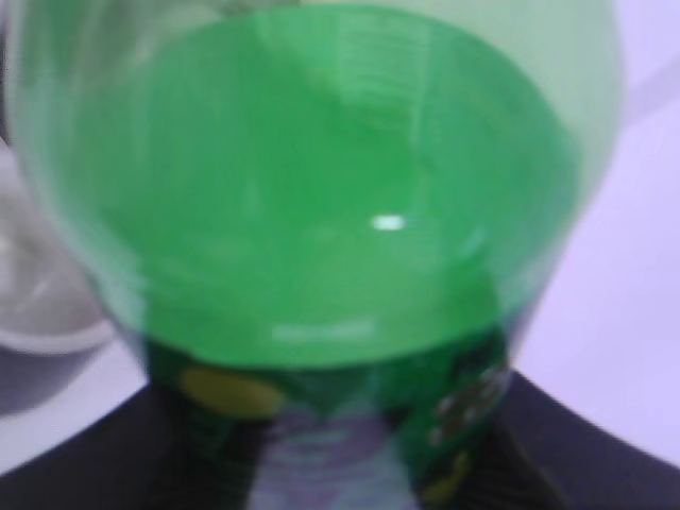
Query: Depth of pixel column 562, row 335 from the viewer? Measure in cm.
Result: 35.1 centimeters
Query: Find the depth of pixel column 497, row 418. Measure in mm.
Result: 77 millimeters
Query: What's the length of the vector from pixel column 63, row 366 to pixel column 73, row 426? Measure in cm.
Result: 2.9 centimeters
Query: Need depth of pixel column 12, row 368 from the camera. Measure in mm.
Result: 234 millimeters
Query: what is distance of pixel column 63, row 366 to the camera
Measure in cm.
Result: 24.9 centimeters
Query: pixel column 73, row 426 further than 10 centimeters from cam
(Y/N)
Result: Y
